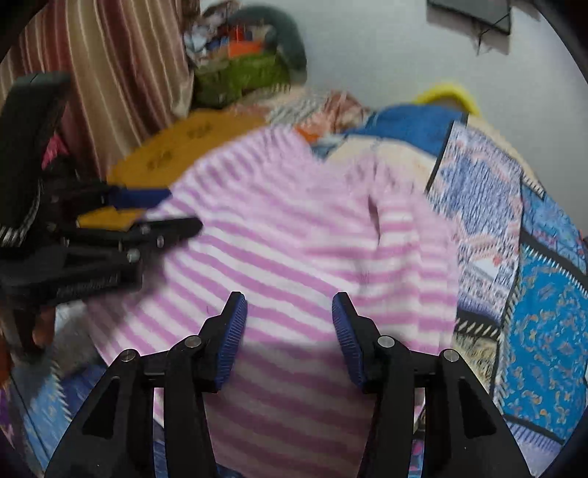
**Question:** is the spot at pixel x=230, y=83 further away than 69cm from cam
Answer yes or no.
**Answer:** yes

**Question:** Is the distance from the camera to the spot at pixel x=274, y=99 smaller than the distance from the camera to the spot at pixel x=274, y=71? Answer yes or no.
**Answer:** yes

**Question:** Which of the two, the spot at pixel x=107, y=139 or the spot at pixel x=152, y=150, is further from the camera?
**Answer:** the spot at pixel x=107, y=139

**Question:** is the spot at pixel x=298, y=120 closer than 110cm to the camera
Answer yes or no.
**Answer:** yes

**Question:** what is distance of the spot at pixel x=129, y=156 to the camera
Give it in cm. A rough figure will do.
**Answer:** 52cm

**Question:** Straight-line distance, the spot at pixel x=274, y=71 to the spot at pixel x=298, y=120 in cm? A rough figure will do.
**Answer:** 82cm

